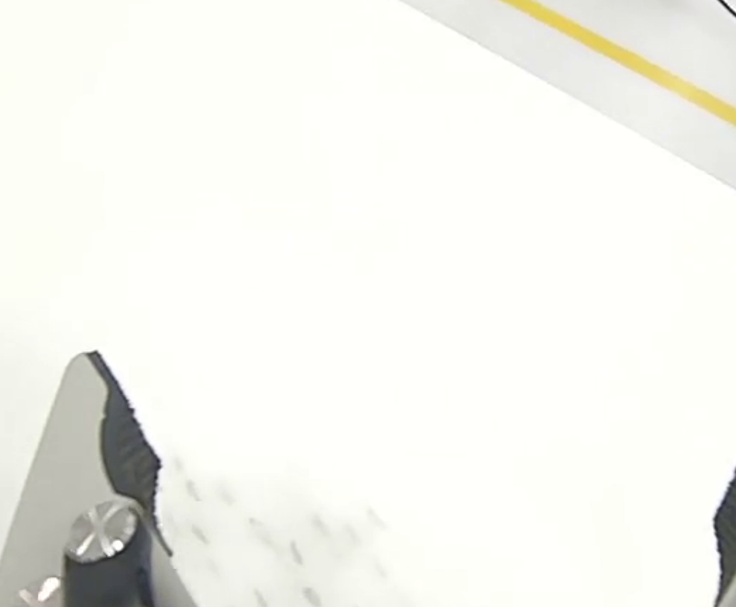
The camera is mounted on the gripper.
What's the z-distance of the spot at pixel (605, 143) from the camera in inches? 15.4
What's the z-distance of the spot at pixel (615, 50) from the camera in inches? 74.4
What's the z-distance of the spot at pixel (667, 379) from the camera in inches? 11.5
